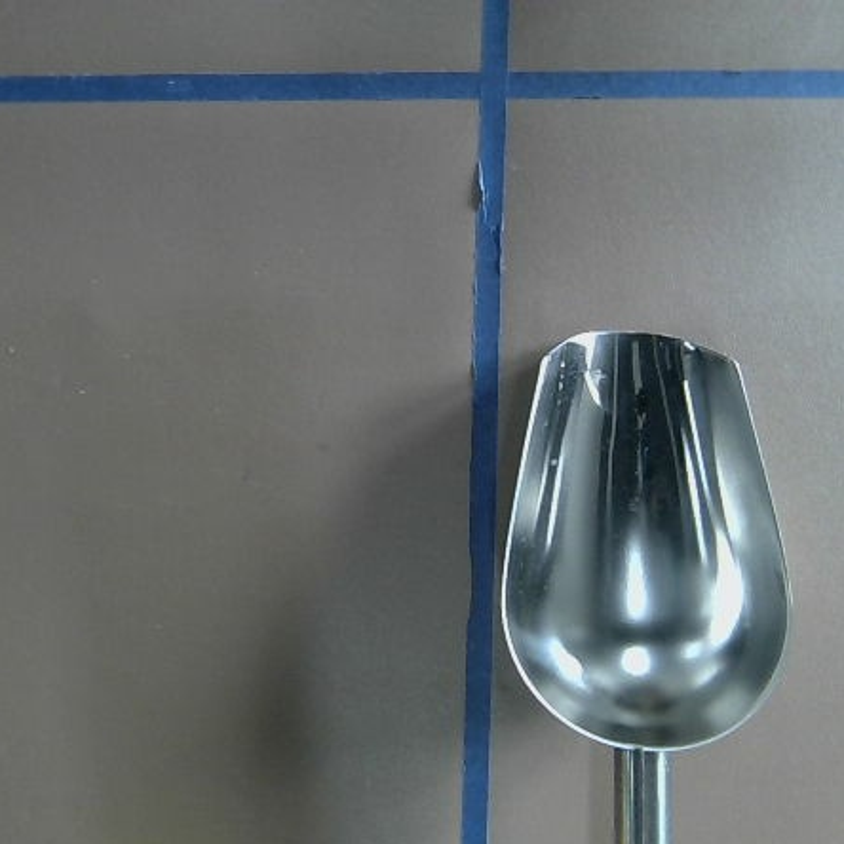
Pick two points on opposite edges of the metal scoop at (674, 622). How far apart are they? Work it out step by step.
Real span ≈ 9.7 cm
Edge pixels: (504, 622), (786, 622)
Span in the image = 786 − 504 = 282 px
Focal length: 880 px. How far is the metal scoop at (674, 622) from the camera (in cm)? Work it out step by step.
Depth = focal length × real span / span in the image = 880 × 9.7 / 282 = 30.3 cm
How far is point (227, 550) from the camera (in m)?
0.35
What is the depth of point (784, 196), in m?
0.33
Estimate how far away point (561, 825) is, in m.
0.35
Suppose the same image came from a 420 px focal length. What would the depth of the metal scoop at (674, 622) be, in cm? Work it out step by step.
Depth = focal length × real span / span in the image = 420 × 9.7 / 282 = 14.4 cm
